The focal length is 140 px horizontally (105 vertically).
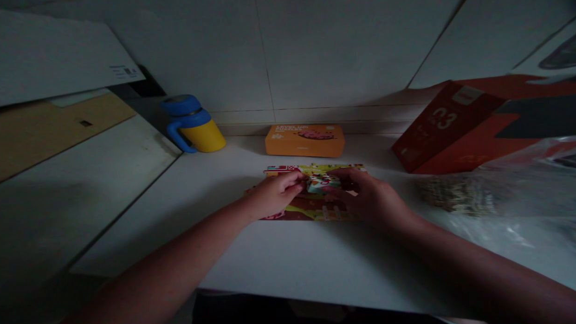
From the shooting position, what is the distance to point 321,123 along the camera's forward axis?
1.601 feet

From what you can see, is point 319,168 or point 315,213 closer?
point 315,213

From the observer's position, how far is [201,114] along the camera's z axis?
1.277 feet

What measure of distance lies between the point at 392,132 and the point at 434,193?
0.299 meters

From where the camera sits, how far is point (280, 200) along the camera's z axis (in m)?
0.247

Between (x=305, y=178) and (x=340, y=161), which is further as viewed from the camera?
(x=340, y=161)

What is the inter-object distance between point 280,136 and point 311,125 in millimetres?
125

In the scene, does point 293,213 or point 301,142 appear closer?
point 293,213

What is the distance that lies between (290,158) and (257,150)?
4.70 inches

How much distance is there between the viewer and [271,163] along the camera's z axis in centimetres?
41.9

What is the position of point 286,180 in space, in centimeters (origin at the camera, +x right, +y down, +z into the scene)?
(-0.3, 4.5, 26.8)

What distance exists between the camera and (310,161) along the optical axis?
0.415m

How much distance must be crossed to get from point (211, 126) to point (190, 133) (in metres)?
0.064

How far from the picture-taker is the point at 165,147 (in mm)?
449

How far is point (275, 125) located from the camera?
0.484 metres

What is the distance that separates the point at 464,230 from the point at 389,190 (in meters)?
0.179

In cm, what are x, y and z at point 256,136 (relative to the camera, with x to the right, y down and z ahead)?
(-11.8, -12.4, 52.3)

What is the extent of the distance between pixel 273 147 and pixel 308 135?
11.3 cm

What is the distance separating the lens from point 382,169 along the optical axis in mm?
386

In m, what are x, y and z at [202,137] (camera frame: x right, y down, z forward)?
(-0.260, -0.098, 0.425)

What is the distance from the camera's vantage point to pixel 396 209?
0.214 m
